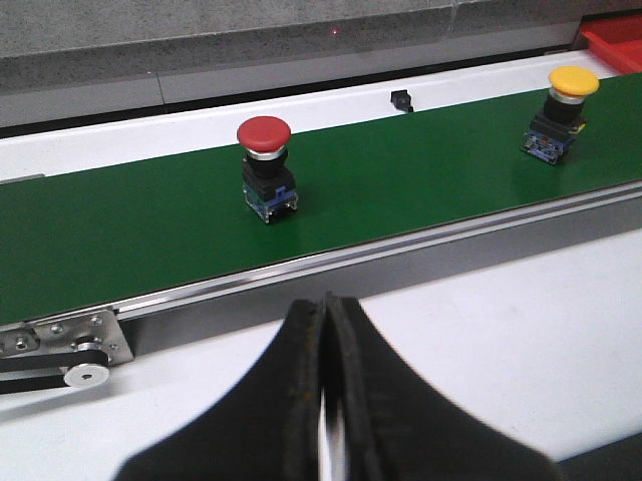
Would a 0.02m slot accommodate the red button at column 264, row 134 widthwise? no
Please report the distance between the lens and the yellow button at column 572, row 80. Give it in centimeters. roughly 38.2cm
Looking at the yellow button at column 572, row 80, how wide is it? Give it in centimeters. roughly 3.5cm
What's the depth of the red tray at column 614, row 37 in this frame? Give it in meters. roughly 0.731m
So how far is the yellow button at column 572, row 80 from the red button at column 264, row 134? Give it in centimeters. roughly 24.3cm
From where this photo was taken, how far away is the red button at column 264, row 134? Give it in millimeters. roughly 328mm
